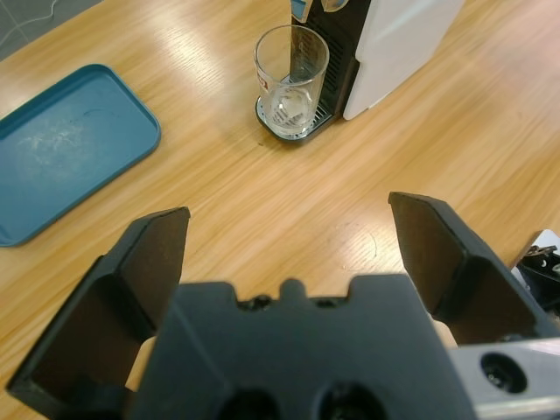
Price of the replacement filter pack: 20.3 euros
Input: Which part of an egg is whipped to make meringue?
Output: The egg white
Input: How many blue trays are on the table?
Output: One
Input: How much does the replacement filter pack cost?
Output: 20.3 euros
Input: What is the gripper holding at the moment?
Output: Nothing
Input: Tell me which of the point at (473, 338) and the point at (80, 40) sits nearer to the lens.
Output: The point at (473, 338).
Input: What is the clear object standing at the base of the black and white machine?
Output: A glass
